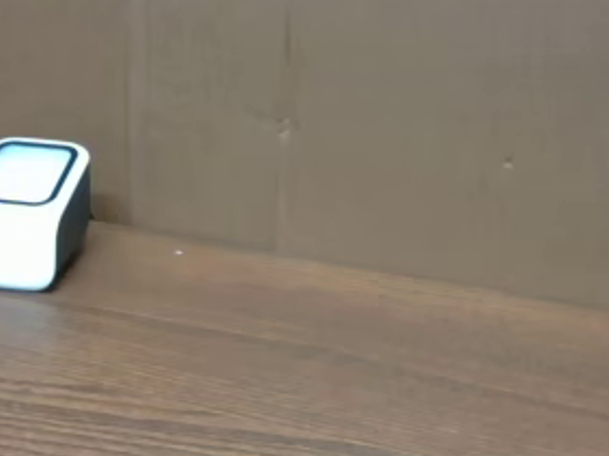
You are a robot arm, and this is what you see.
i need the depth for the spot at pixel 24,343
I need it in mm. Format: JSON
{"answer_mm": 478}

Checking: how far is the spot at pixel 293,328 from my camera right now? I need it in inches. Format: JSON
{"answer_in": 21.0}

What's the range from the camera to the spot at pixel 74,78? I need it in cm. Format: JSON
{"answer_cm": 66.2}

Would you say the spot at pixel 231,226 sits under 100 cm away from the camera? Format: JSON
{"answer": true}

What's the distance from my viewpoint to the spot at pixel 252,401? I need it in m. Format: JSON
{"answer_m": 0.439}

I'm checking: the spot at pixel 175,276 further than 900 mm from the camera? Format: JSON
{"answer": false}

